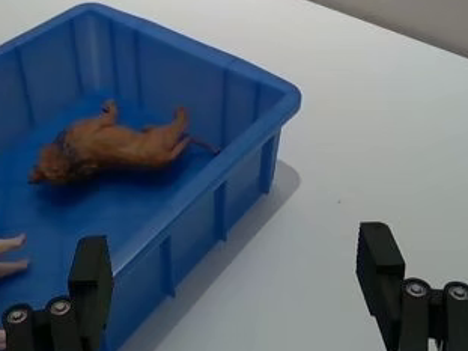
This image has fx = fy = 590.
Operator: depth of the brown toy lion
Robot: 362 mm
